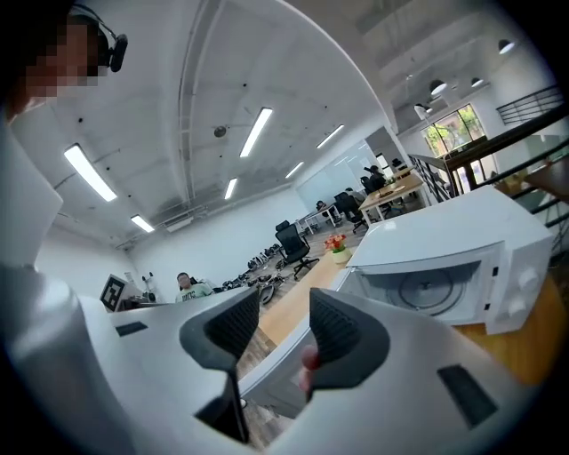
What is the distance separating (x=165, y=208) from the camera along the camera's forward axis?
343.4cm

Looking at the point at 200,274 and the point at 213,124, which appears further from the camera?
the point at 200,274

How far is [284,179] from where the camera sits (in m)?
5.912

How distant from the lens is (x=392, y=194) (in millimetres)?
1563

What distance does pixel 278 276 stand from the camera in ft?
10.242

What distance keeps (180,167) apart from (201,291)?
8.568 feet

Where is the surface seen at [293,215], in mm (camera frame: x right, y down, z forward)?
(393, -446, 5935)

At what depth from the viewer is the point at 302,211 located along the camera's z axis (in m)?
5.980

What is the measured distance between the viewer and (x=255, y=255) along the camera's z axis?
5.147 meters

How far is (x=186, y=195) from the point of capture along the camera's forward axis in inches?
137.56

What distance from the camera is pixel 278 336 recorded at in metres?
0.502

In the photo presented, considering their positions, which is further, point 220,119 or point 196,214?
point 196,214

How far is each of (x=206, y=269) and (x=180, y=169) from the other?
11.060 ft

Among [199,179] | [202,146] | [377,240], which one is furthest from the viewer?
[199,179]

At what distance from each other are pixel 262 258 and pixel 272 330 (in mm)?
4717

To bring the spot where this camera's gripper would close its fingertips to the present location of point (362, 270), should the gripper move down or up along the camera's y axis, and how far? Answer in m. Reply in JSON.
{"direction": "down", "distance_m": 0.062}

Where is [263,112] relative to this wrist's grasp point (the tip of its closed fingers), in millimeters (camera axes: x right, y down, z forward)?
(-329, -1833, 1615)

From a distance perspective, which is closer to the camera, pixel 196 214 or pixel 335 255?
pixel 335 255

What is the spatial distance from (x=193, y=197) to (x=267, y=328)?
4.743 metres

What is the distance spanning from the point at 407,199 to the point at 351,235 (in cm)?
184.8

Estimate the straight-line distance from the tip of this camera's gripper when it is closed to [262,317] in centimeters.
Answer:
78.3

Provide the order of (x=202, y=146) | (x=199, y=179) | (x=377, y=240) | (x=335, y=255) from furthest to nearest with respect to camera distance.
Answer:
(x=199, y=179) → (x=202, y=146) → (x=335, y=255) → (x=377, y=240)

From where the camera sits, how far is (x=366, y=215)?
1.916 m

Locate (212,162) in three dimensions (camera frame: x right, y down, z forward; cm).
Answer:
(-192.8, -169.6, 313.5)

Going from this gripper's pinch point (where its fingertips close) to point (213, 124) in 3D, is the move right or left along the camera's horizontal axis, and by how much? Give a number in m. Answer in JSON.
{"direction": "left", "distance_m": 1.418}

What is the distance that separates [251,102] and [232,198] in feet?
11.714

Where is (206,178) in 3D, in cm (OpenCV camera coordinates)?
(-237.7, -143.8, 360.4)
